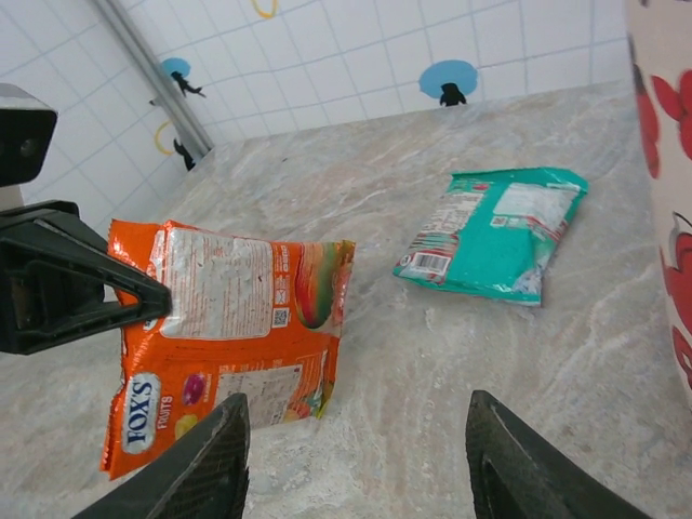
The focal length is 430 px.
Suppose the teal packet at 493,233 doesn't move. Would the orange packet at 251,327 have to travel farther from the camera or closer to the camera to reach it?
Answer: Farther
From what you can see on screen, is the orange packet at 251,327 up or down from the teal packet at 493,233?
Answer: Down
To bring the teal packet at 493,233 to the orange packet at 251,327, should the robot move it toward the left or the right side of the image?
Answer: Left
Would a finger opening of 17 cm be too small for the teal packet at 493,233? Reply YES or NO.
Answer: NO
